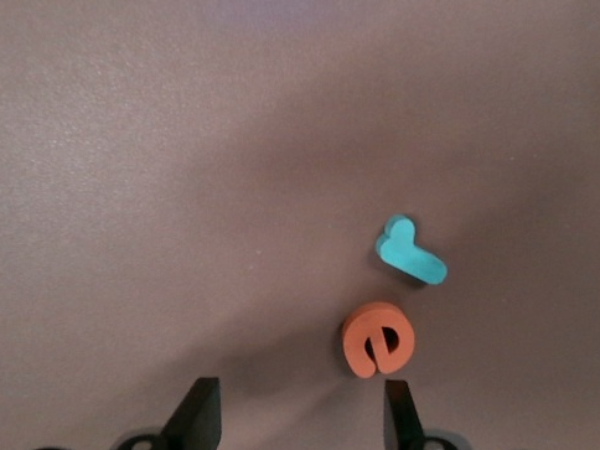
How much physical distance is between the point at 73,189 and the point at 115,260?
27 mm

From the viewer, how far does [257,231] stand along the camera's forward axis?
168 millimetres

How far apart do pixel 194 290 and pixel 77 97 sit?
74 millimetres

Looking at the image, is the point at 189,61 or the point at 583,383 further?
the point at 583,383

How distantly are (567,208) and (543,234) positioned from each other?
13mm

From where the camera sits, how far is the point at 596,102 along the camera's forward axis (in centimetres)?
16.0

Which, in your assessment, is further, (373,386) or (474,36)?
(373,386)

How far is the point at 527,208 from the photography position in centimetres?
16.7

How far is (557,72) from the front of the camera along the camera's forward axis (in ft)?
0.519

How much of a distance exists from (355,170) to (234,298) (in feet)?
0.202

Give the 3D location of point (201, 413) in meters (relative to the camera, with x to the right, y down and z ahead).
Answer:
(-0.028, 0.054, 0.139)

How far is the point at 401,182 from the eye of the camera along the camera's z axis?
6.50 inches

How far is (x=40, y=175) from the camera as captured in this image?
0.164m

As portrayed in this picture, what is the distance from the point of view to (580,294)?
173mm

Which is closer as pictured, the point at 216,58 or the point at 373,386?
the point at 216,58

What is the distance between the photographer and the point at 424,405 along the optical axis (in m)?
0.180

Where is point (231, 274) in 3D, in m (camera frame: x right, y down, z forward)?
(-0.024, 0.017, 0.170)

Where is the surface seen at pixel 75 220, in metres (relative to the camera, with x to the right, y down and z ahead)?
(-0.075, -0.002, 0.167)

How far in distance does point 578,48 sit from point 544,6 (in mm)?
19

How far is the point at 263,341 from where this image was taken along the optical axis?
175 millimetres

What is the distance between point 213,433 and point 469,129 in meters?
0.132
